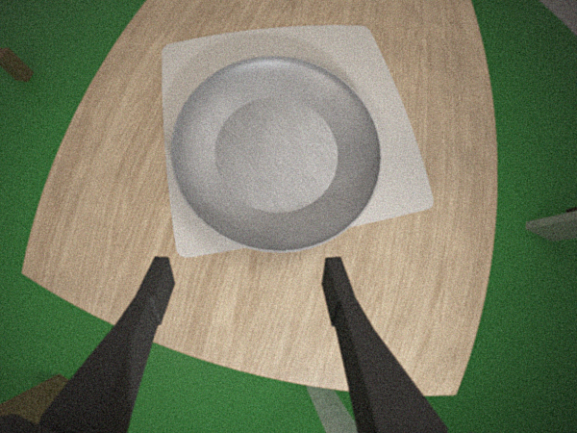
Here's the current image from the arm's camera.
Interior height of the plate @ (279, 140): 33 millimeters
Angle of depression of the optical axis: 79°
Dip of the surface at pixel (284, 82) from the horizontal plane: 27°
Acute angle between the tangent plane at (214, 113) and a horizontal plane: 25°
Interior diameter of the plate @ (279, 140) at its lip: 252 millimeters
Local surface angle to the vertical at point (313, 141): 90°
